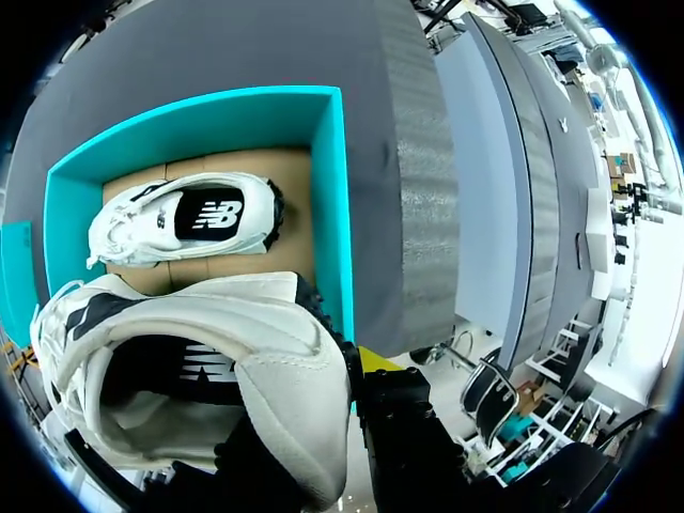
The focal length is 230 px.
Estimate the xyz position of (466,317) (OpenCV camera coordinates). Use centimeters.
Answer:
(45.4, 20.2, 70.7)

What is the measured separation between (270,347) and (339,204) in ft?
0.383

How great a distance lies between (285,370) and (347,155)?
0.291 meters

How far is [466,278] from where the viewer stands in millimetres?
705

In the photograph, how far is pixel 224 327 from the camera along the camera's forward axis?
7.1 cm

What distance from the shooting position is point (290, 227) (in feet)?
0.922

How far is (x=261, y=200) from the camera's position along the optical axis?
16.8 centimetres

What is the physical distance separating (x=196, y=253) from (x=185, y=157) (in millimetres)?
160

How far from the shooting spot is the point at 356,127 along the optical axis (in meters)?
0.286

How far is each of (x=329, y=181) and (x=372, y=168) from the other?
0.151 m

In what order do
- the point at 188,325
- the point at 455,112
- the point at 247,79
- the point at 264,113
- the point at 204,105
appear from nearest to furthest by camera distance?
the point at 188,325 → the point at 204,105 → the point at 264,113 → the point at 247,79 → the point at 455,112

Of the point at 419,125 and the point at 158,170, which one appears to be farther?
the point at 419,125

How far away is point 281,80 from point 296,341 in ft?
1.156

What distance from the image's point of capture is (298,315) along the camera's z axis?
0.091m

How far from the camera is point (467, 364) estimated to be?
0.983 m

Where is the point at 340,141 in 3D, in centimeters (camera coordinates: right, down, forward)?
(0.0, -9.0, 15.2)

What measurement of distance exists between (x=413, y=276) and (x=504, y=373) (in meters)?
0.758

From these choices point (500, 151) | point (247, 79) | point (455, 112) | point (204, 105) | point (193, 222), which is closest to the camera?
point (204, 105)

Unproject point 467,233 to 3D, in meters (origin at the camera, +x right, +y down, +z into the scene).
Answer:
(0.433, -0.097, 0.679)

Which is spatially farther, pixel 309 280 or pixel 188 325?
pixel 309 280

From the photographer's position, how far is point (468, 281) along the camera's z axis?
27.45 inches

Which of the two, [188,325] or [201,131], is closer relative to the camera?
[188,325]

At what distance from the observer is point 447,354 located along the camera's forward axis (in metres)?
1.152
